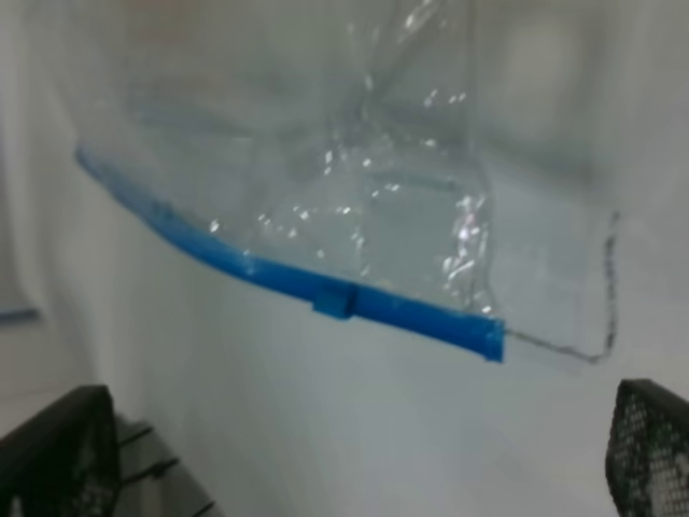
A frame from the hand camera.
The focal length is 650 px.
> Which of the two, point (114, 459) or point (556, 42), is further from the camera?
Point (556, 42).
> Estimate, in the real 3D scene, the distance from point (114, 459) to point (621, 417).
9.0 cm.
> What is the distance between the camera and point (293, 385)?
33.8 cm.
> Does point (590, 373) fall at a range of less than 9 cm from the camera? Reply YES or NO.
NO.
